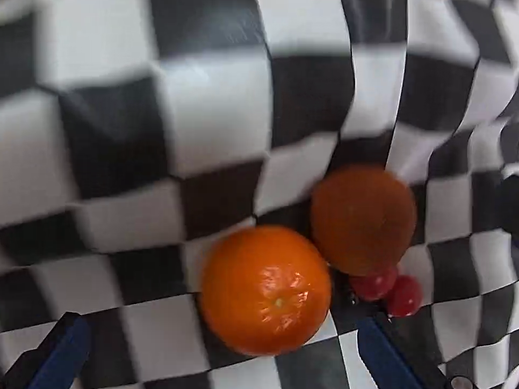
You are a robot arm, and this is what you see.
Query: From this photo, how wide is the orange at x=266, y=281? In mm, please. No need to be exact.
Result: 59
Query: Could you estimate how far the orange at x=266, y=281 is from the camera? In mm, please. No need to be exact.
Result: 133
Query: What distance is the black-and-white checkered cloth at x=57, y=148 from the camera at? In mm, please. No need to be exact.
Result: 101
